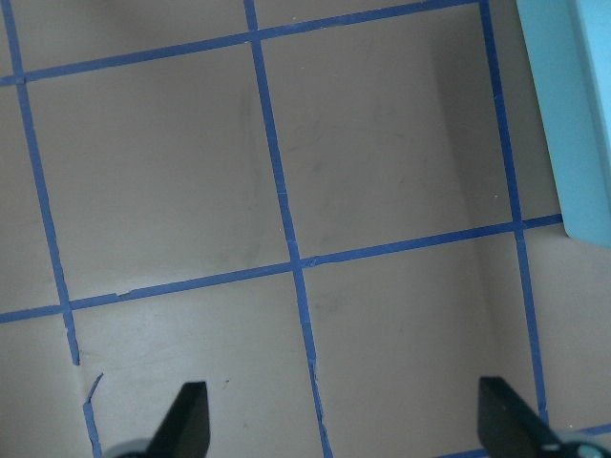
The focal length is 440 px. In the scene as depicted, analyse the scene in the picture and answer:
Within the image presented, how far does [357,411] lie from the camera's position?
48.2 centimetres

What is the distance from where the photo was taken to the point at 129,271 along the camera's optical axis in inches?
18.39

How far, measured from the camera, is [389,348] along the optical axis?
1.570 feet

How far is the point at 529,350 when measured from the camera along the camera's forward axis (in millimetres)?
482

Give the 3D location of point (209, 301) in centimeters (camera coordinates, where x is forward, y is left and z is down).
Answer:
(47.1, 10.4, 7.6)

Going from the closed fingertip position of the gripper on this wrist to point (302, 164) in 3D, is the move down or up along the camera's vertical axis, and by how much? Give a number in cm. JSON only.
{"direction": "up", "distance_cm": 12.5}

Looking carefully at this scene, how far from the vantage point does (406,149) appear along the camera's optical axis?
46.4cm

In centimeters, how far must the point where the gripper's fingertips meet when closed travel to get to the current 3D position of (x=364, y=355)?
33.1

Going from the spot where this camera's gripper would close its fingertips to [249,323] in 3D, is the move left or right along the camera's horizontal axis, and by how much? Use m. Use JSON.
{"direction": "left", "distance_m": 0.073}

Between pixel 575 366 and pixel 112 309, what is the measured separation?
0.50 m

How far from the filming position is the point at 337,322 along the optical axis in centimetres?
47.5

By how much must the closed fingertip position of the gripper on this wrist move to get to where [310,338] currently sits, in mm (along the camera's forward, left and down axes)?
(316, 8, 59)

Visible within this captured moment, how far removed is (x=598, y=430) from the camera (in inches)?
19.27

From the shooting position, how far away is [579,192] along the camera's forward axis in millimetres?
424

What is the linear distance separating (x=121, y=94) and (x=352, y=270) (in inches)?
11.82

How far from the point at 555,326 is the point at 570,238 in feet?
0.32

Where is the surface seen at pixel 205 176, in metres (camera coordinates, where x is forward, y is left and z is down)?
(0.462, 0.106, -0.055)

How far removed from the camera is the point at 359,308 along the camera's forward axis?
0.47m

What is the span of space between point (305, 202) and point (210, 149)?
11.2cm

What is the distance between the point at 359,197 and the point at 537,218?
0.19m

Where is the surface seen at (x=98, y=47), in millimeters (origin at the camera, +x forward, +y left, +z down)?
(451, 213, -186)

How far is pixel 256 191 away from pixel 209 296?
0.12 metres
